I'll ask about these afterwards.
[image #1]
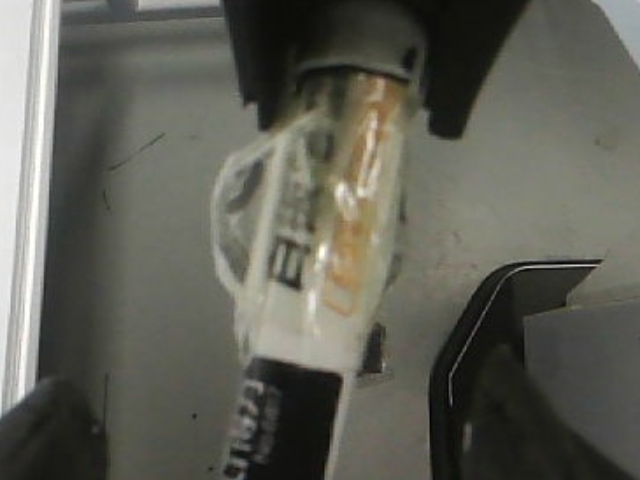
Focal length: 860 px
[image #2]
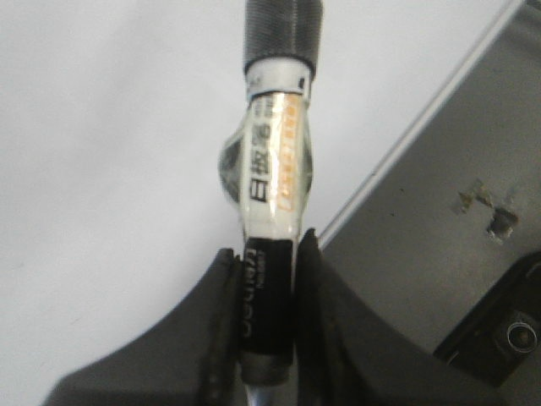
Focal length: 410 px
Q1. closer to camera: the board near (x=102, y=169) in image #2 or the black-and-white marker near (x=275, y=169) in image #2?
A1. The black-and-white marker.

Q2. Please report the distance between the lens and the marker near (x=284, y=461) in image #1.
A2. Around 10.5 cm.

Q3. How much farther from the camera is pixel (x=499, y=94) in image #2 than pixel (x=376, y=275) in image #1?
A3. 97.7 cm.

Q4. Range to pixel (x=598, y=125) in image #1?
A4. Around 118.2 cm.

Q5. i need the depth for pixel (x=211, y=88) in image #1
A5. Around 123.6 cm.

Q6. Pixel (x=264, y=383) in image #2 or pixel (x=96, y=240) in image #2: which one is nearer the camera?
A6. Pixel (x=264, y=383) in image #2.

